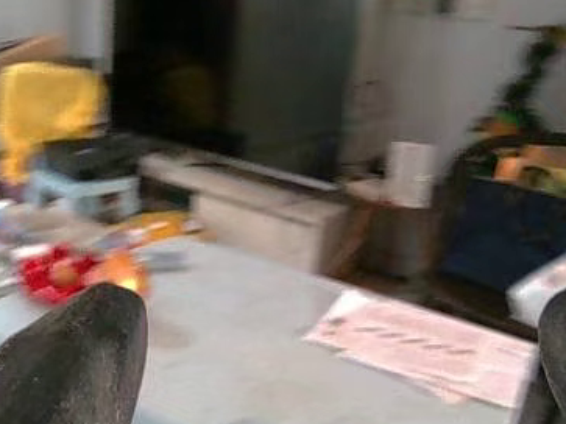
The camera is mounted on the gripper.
<question>Report the depth value at the spot at x=262, y=298. Report lengths in mm. Number only.</question>
<answer>1005</answer>
<question>Report the depth value at the spot at x=374, y=312. Report lengths in mm. Number only.</question>
<answer>997</answer>
<question>Report the depth value at the spot at x=91, y=304. Report lengths in mm. Number only.</question>
<answer>88</answer>
<question>Report the depth value at the spot at x=80, y=253. Report lengths in mm. Number only.</question>
<answer>915</answer>
<question>Report the depth value at the spot at x=292, y=332. Report lengths in mm. Number only.</question>
<answer>912</answer>
